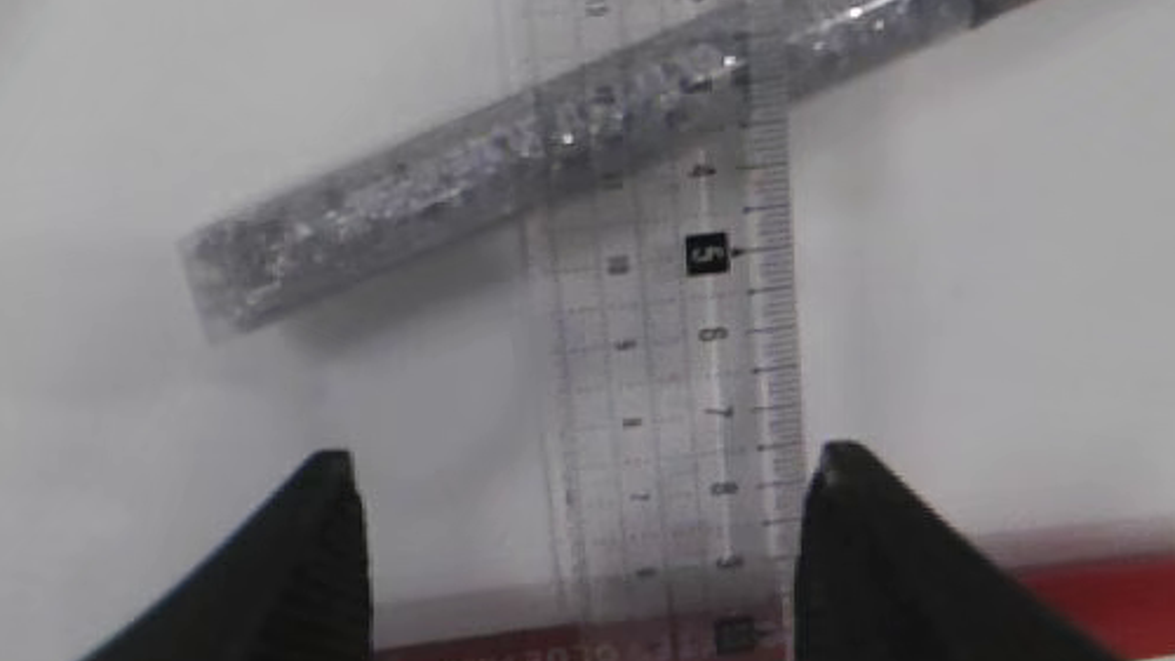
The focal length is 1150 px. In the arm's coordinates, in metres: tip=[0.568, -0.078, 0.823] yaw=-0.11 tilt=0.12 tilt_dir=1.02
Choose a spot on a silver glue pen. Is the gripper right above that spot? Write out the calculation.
Silver glue pen: pixel (445, 187)
Spot straight below the gripper: (568, 399)
Error right in the image ≈ -0.014 m
Error up in the image ≈ 0.026 m
Image right, in the arm's axes = (cos(yaw), sin(yaw)) = (cos(-0.11), sin(-0.11)) = (0.994, -0.110)
Image up, in the arm's axes = (-sin(yaw), cos(yaw)) = (0.110, 0.994)
Move = error right * image right + error up * image up = -0.014 * (0.994, -0.110) + 0.026 * (0.110, 0.994) = (-0.011, 0.027) m
New position = tip + move = (0.568, -0.078) + (-0.011, 0.027) = (0.557, -0.051) m
Distance to move = sqrt((-0.011)^2 + 0.027^2) = 0.029 m
Lined up (within 0.02 m)? 0.029 >= 0.02, so no
